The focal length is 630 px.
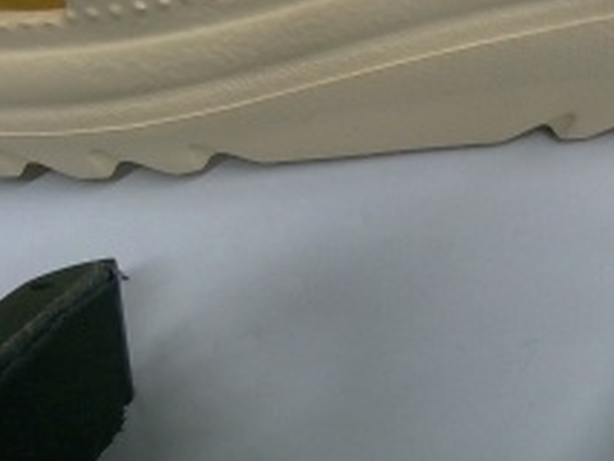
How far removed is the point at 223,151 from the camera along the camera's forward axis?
122 millimetres

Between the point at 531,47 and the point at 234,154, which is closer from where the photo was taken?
the point at 531,47

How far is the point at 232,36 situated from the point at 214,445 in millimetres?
69

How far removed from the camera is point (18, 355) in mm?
70

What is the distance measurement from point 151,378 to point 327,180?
51mm

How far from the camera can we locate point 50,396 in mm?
76

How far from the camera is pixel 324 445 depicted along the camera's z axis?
0.109 m

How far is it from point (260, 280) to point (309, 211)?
1.7 cm

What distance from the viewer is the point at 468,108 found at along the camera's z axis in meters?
0.114

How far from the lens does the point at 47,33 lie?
100mm

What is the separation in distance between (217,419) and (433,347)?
0.041 metres

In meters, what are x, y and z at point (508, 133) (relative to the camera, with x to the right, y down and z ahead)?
(0.041, -0.019, 0.123)

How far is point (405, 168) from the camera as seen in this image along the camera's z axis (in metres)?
0.129

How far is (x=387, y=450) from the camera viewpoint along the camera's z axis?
0.108 metres

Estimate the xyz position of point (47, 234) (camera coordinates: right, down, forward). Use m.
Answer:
(-0.051, 0.001, 0.132)

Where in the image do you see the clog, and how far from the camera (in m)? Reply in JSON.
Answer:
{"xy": [367, 24], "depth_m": 0.098}

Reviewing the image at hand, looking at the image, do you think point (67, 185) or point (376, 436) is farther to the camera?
point (67, 185)
